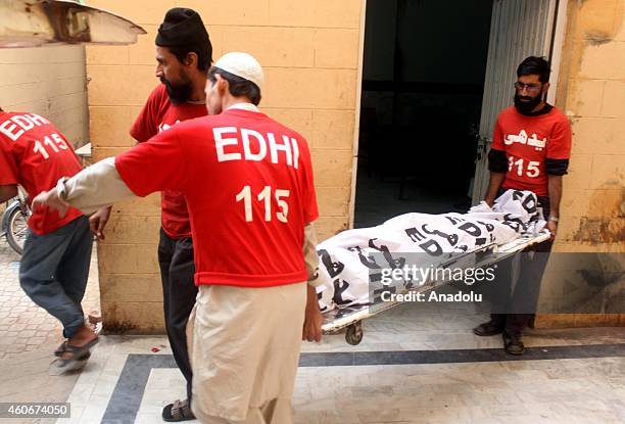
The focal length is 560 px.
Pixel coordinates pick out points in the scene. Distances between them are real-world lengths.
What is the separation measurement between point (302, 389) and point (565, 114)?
2.34m

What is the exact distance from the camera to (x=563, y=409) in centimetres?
295

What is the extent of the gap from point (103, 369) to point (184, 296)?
41.3 inches

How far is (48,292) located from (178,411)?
99 centimetres

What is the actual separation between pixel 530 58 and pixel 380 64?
21.2 ft

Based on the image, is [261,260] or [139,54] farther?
[139,54]

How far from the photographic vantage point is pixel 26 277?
3035 millimetres

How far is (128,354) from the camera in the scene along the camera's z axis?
11.0 feet

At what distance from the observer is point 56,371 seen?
319 cm

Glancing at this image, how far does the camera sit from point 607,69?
3.55m

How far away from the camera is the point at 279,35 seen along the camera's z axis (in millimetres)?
3277

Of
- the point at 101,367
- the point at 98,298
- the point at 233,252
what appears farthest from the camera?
the point at 98,298

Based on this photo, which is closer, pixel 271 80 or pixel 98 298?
pixel 271 80

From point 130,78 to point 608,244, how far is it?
3.29 meters

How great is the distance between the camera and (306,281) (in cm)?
210

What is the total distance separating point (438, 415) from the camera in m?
2.89

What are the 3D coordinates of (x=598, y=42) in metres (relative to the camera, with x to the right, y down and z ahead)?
(1.78, -1.06, 3.51)

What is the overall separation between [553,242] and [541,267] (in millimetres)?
174

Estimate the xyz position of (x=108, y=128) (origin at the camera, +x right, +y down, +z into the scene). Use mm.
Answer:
(-1194, -491, 3299)

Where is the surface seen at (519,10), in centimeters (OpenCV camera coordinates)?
(145, -141, 394)

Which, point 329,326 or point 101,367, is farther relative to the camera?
point 101,367

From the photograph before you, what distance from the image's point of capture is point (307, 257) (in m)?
2.12

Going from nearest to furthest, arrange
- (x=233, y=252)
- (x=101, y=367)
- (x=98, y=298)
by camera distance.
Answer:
(x=233, y=252) < (x=101, y=367) < (x=98, y=298)
